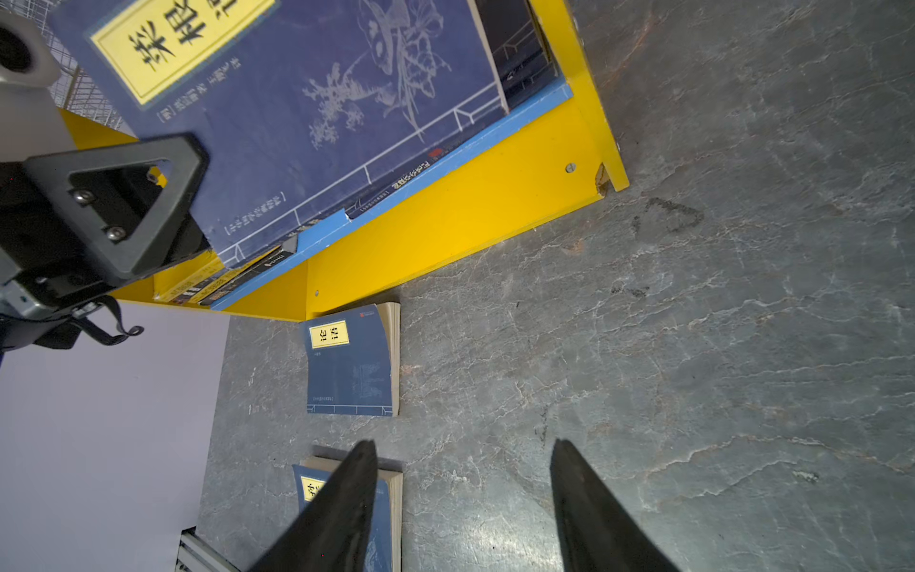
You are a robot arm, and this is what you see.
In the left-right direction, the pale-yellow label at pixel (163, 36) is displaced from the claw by 0.13 m to the left.
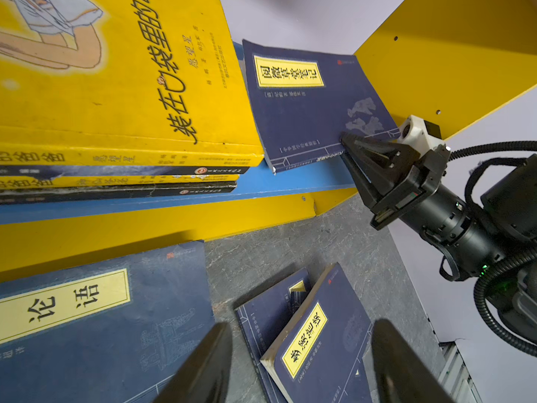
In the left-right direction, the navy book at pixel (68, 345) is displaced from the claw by 0.19 m to the left.
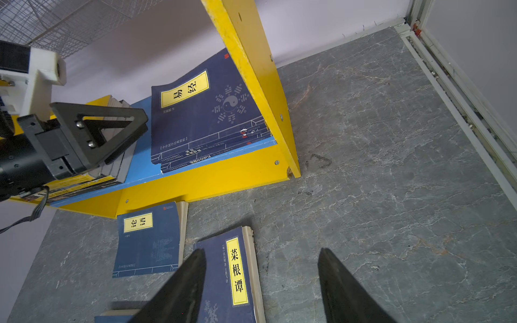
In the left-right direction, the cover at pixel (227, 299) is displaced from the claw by 0.06 m to the left.
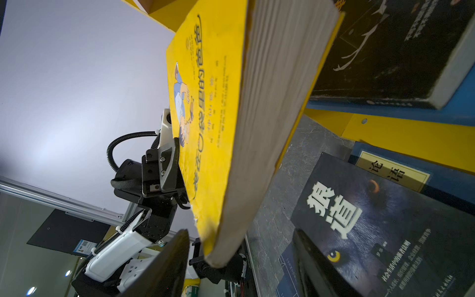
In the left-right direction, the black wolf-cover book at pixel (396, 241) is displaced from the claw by 0.18 m to the right.
